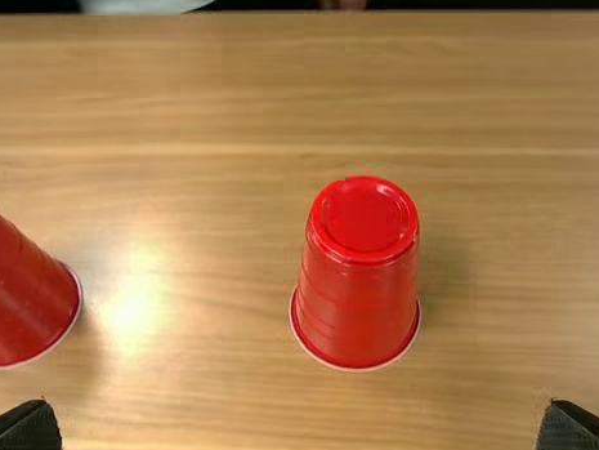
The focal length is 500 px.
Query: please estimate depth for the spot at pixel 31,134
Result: 19.9in
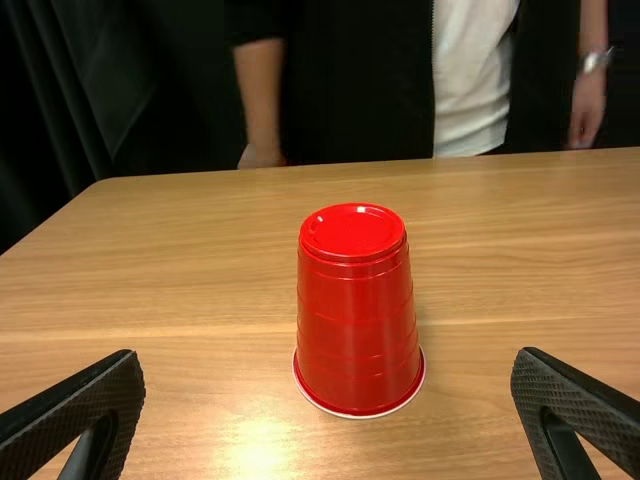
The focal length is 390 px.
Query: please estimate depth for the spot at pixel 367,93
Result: 23.7in
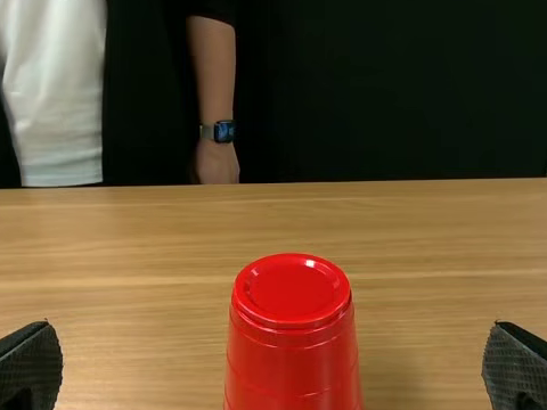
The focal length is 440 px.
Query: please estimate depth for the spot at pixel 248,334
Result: 8.5in
